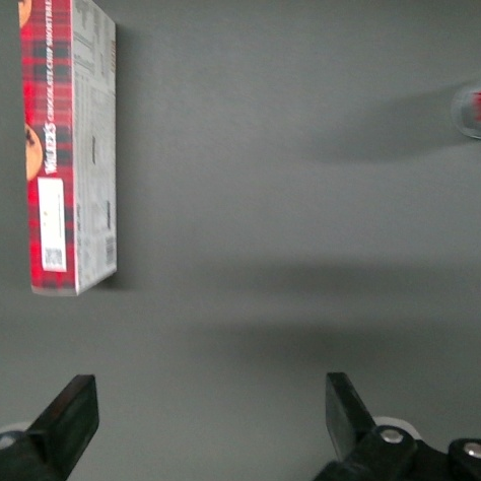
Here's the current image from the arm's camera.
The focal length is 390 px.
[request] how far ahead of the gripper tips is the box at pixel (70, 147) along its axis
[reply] about 6.5in
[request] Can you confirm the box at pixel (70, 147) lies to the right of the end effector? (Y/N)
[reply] N
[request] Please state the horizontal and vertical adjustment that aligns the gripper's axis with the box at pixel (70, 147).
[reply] left: 4.7in, up: 4.2in
